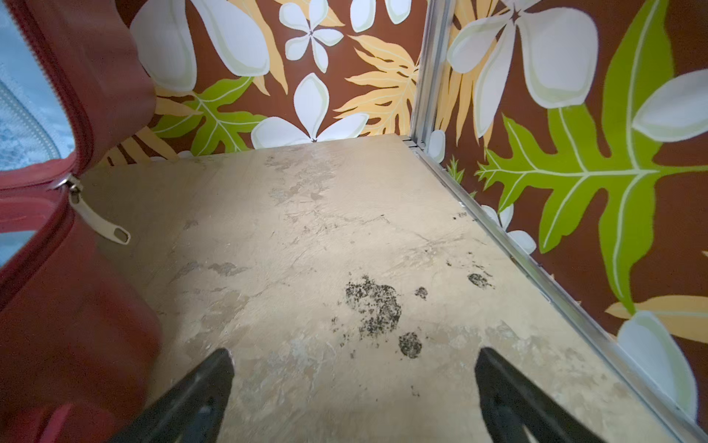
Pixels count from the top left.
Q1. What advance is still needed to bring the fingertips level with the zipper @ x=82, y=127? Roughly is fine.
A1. approximately 7 cm

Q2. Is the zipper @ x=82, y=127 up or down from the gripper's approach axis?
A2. up

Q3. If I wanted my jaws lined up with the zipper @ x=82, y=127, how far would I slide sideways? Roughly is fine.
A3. 14 cm left

